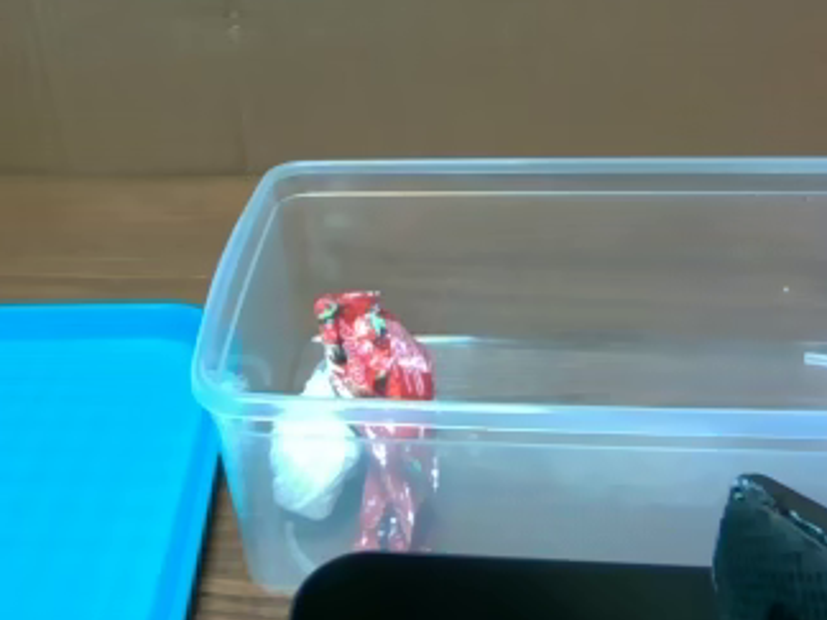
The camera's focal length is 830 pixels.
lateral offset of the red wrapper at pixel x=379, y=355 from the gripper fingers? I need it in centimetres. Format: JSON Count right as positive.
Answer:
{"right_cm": 2.6}
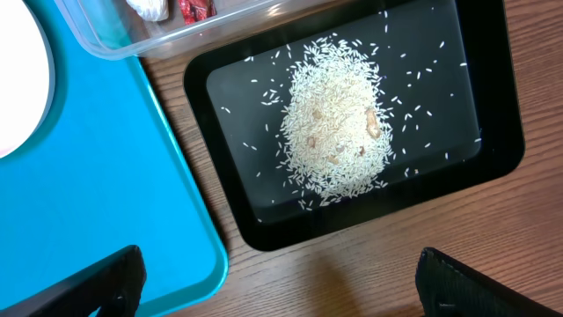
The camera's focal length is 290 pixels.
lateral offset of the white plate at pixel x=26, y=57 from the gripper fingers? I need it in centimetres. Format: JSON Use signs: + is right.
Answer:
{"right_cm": -23.2}
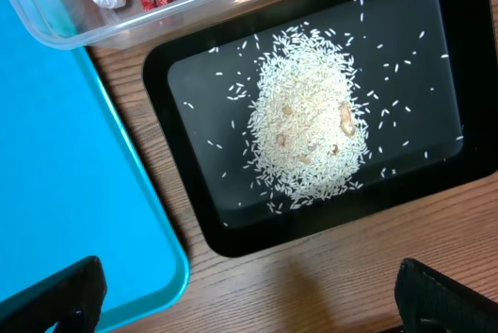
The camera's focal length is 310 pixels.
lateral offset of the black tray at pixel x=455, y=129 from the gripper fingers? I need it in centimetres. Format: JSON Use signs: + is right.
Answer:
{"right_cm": 19.5}
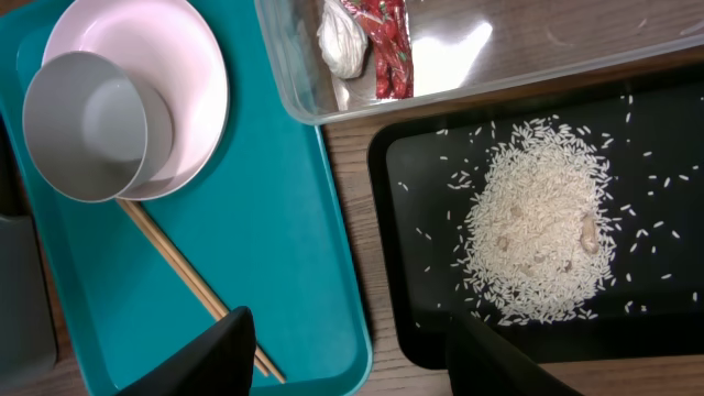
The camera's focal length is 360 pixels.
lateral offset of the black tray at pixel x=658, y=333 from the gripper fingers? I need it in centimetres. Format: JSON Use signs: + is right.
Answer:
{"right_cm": 22.8}
